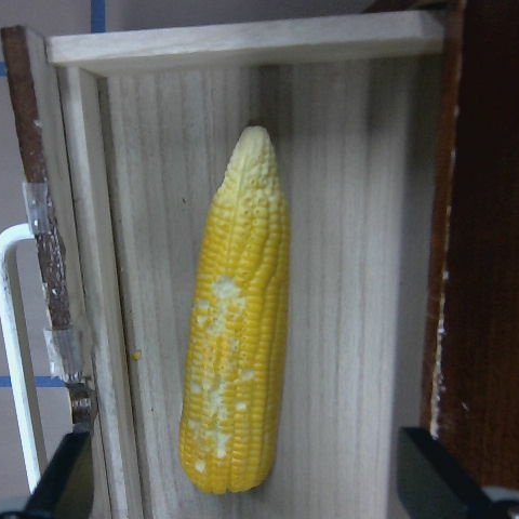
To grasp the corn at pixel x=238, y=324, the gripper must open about 4.6 centimeters.
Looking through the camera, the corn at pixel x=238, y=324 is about 23.5 centimeters away.
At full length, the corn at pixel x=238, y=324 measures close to 18.3 centimeters.
